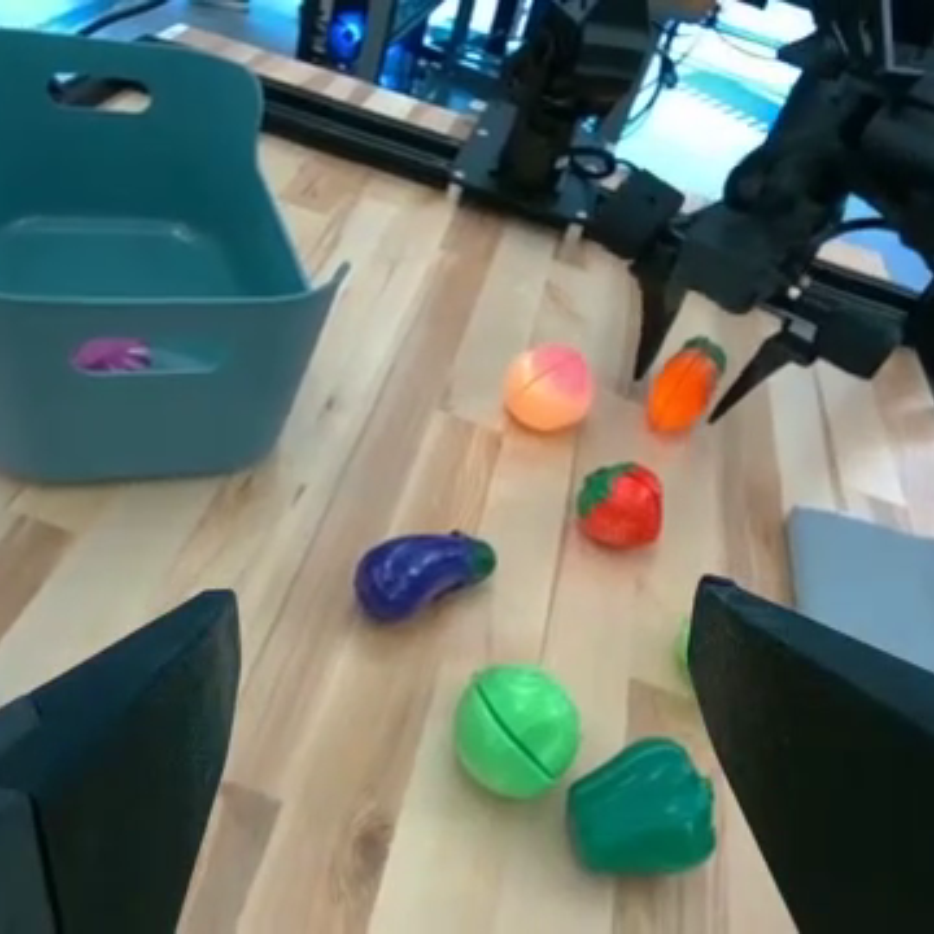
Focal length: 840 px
Query: I'm about to grab the magenta toy vegetable @ (416, 569). How wide is it?
Result: Around 31mm
Query: I'd like the distance from the camera to the magenta toy vegetable @ (416, 569).
Result: Around 380mm
